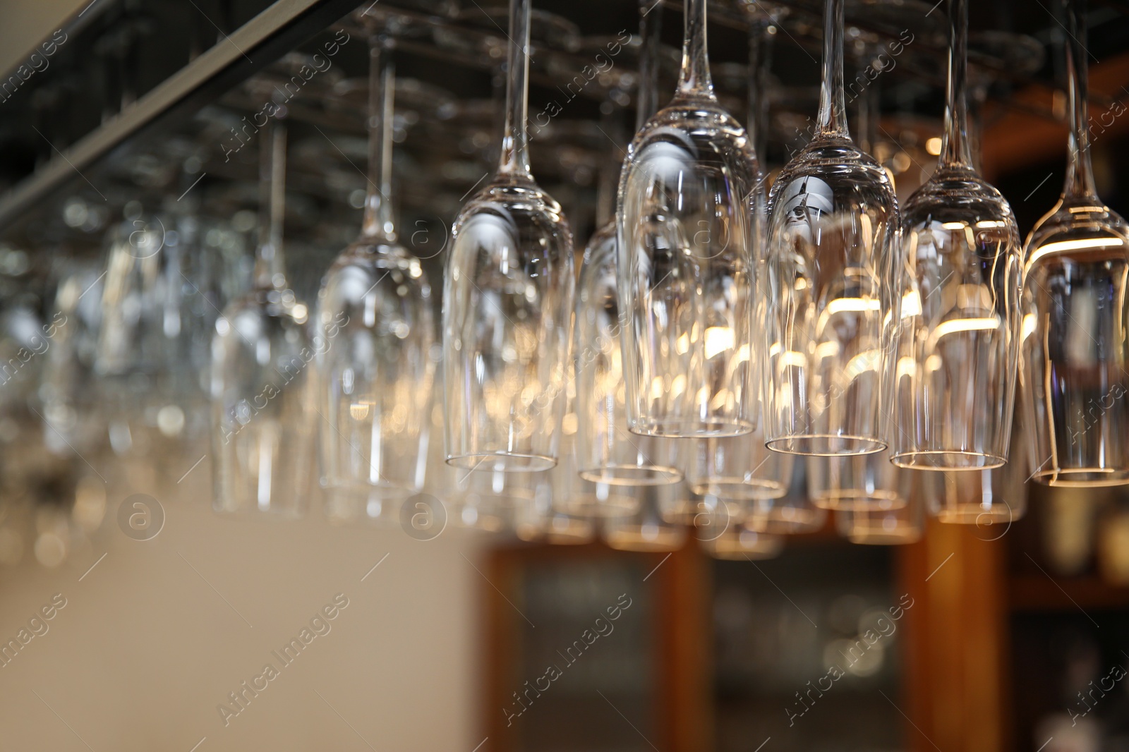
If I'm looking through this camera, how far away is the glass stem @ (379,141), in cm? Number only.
81.1

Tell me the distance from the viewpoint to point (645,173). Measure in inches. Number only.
24.9

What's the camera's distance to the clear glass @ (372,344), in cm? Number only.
77.4

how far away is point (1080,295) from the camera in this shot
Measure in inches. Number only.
25.9

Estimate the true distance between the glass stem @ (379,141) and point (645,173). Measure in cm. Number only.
21.2

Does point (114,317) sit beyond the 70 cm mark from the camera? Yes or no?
Yes.

